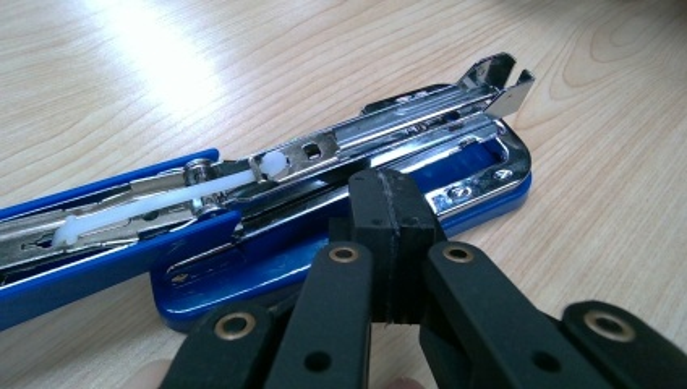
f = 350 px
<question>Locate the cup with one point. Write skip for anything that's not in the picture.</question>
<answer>skip</answer>
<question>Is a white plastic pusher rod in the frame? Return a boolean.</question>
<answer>true</answer>
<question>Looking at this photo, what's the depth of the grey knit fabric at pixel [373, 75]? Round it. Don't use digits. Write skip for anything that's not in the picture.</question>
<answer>skip</answer>
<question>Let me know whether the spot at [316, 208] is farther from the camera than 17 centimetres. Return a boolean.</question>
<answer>false</answer>
